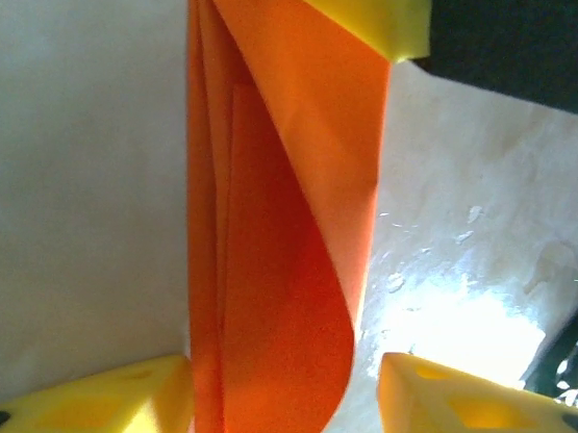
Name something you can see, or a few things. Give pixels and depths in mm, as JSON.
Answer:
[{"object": "paper", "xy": [276, 281], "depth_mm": 99}]

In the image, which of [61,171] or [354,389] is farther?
[354,389]

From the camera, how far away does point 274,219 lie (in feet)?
0.307

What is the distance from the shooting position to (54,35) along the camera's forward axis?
0.198 feet

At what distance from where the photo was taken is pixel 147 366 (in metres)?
0.080

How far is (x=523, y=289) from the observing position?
0.215 m

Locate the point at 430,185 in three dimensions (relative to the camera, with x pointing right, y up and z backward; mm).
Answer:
(46, 10, -134)

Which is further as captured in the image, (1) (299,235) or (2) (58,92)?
(1) (299,235)

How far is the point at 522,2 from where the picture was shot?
0.051 meters

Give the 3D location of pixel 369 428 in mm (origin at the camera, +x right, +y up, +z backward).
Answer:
(30, -80, -153)

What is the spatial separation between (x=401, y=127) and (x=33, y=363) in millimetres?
103

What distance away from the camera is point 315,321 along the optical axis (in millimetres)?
106

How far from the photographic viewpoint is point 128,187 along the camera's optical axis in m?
0.073

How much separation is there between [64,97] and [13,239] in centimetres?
2.4

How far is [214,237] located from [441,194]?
0.282 feet

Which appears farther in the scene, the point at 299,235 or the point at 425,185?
the point at 425,185

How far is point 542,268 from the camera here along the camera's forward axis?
0.731ft

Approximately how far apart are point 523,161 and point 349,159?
111 millimetres
